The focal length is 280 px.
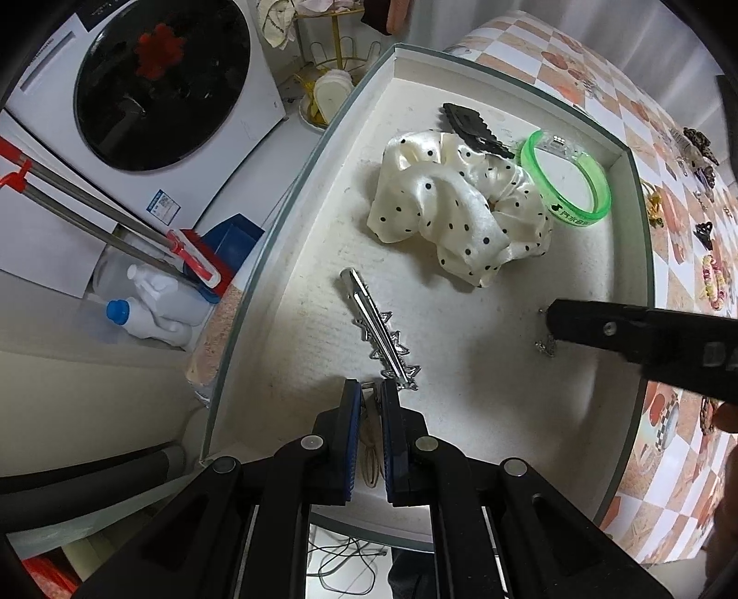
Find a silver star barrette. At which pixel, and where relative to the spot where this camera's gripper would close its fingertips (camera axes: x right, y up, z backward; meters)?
[377,329], offset (0.003, 0.028, -0.004)

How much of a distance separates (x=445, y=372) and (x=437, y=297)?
0.037 metres

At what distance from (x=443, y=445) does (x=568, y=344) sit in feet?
0.362

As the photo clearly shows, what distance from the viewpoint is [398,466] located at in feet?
0.241

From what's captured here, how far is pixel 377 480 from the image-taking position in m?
0.125

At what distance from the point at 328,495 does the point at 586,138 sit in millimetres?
286

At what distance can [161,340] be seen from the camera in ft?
2.046

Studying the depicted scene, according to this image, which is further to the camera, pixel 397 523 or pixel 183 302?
pixel 183 302

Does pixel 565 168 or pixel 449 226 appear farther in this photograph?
pixel 565 168

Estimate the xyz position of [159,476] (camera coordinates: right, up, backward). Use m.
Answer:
(-0.564, -0.428, -0.503)

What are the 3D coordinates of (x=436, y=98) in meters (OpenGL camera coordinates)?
(0.049, 0.166, -0.167)

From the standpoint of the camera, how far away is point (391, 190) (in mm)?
110

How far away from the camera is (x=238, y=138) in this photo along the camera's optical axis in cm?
68.5

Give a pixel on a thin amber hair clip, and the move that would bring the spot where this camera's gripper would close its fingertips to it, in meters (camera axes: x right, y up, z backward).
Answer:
(370, 454), offset (-0.001, -0.033, 0.004)

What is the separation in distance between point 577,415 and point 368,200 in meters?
0.176

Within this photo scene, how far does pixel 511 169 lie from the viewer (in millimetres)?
129

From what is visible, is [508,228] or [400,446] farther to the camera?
[508,228]

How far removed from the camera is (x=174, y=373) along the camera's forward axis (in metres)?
0.564

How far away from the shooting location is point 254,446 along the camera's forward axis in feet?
0.421
